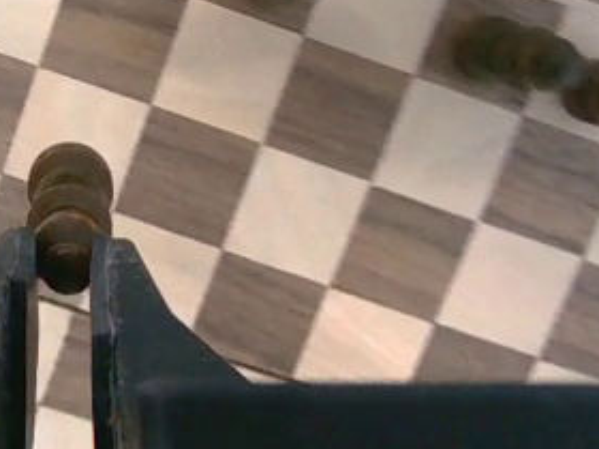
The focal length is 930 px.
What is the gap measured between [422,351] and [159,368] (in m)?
0.185

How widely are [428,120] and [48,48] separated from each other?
3.96 inches

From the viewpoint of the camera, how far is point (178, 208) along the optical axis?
24.5cm

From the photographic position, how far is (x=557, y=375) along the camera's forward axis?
0.277 metres

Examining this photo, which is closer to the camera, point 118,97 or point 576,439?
point 576,439

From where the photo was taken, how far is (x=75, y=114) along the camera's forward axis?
23.3cm

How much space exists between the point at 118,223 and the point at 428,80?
0.291 ft

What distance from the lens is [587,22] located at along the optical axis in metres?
0.253

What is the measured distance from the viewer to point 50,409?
5.31 inches

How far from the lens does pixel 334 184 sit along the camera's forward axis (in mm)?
251

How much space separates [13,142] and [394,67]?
0.100 meters

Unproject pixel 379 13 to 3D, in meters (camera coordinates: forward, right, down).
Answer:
(0.242, 0.020, -0.054)

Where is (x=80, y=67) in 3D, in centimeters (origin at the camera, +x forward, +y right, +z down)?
(23.0, -5.6, -4.0)

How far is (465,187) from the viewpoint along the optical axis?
25.8 cm

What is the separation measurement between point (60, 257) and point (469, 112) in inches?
5.37

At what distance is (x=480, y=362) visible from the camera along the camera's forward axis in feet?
0.891

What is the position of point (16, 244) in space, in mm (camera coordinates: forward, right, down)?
(133, -42, 3)

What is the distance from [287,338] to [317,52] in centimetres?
7.7

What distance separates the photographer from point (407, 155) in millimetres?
253
